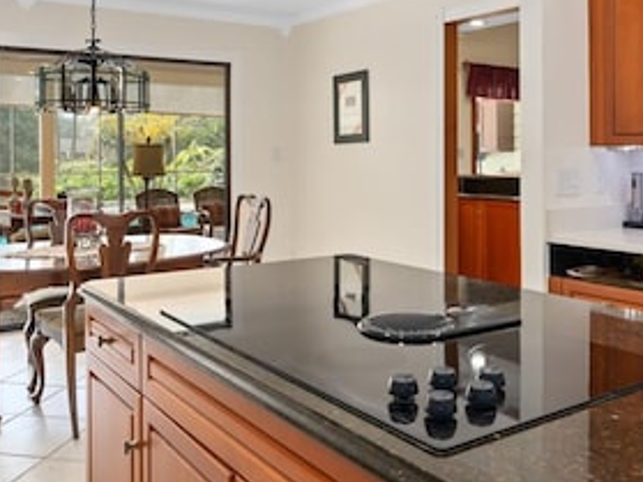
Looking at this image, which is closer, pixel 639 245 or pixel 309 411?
pixel 309 411

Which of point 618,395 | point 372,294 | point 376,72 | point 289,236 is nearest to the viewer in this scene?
point 618,395

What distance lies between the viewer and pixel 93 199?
17.8ft

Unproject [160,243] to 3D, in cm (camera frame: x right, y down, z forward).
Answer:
(-84, 0, 387)

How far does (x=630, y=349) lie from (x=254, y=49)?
16.4ft

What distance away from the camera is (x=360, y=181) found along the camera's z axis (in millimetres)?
5339

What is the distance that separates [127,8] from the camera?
207 inches

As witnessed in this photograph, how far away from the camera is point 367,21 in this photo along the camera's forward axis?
514 centimetres

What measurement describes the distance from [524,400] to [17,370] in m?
3.96

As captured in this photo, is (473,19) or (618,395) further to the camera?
(473,19)

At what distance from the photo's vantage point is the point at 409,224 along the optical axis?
490 cm

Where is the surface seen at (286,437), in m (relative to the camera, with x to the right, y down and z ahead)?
(-0.05, 0.28, 1.11)

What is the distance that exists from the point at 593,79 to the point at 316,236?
296 cm

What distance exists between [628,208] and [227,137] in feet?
10.8

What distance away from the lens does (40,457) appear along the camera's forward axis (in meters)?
3.15

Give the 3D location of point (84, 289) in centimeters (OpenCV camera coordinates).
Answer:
(-64, 12, 203)

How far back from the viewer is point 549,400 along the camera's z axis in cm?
104

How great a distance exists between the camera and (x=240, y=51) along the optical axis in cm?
579

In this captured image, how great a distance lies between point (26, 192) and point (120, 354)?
3.76 meters

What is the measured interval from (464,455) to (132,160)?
197 inches

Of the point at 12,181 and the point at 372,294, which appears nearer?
the point at 372,294

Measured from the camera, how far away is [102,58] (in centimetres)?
358

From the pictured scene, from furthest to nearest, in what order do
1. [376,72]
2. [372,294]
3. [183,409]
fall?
1. [376,72]
2. [372,294]
3. [183,409]
